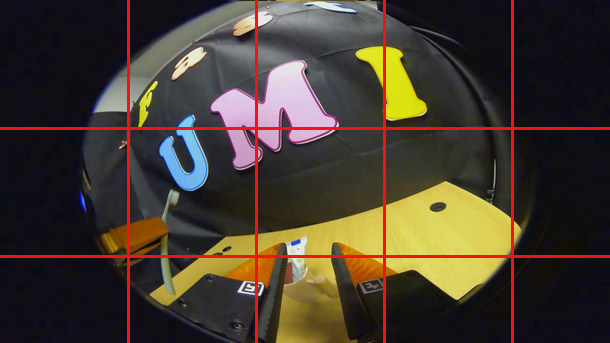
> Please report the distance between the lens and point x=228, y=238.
About 67.5 cm.
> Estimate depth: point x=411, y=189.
About 44.2 cm.
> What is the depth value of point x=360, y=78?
About 34.4 cm.
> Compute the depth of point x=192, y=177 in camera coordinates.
About 50.8 cm.
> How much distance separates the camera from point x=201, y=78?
About 38.3 cm.
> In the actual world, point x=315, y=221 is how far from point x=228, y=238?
About 50.7 cm.
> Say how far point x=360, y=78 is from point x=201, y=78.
About 60.2 cm.
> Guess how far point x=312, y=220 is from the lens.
About 54.3 cm.
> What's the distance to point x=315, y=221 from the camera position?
About 54.3 cm.
